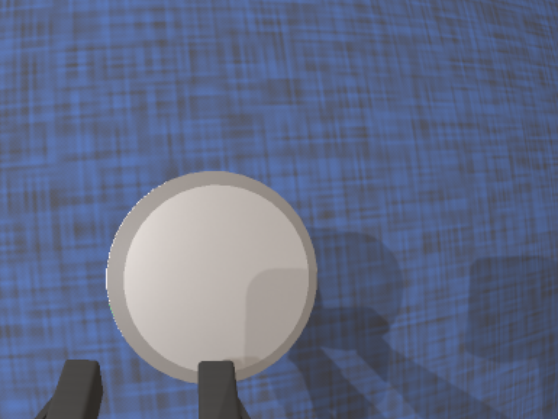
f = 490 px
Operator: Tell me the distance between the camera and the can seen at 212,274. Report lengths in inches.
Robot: About 4.5 inches.
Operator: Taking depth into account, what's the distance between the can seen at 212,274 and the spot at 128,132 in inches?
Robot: About 5.9 inches.
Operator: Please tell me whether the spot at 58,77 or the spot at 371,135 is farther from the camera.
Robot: The spot at 371,135.
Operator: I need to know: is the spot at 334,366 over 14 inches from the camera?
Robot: No.
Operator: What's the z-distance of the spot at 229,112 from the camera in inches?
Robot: About 10.2 inches.
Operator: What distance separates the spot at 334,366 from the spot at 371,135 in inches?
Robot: About 5.2 inches.
